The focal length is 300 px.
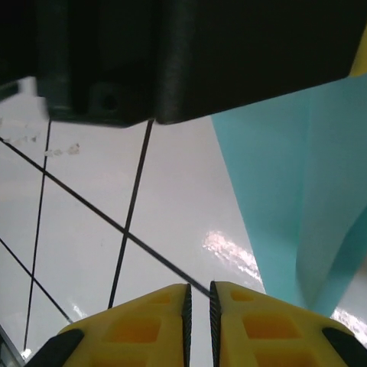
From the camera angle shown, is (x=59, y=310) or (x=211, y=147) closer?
(x=211, y=147)

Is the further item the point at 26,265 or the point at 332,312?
the point at 26,265

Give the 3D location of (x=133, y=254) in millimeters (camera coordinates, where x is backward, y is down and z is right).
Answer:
(-179, 42, -30)

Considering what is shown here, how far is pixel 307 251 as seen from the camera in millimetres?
115

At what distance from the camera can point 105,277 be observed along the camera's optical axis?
199mm

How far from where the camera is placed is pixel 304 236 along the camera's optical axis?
0.12m

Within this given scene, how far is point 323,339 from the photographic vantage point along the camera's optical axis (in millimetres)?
57

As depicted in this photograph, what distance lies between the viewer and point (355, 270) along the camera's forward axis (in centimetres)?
10.4

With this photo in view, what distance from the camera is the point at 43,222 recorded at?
0.804 ft

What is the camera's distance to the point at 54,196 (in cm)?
23.1

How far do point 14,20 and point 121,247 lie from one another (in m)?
0.15

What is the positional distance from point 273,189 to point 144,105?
3.11 inches

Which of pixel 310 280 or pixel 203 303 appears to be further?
pixel 203 303

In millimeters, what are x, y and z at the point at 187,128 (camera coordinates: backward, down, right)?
(-146, -27, 2)

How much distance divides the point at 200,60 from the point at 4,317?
0.37 metres

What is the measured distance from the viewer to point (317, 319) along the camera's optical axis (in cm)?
6.4

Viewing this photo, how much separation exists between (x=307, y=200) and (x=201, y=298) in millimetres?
74
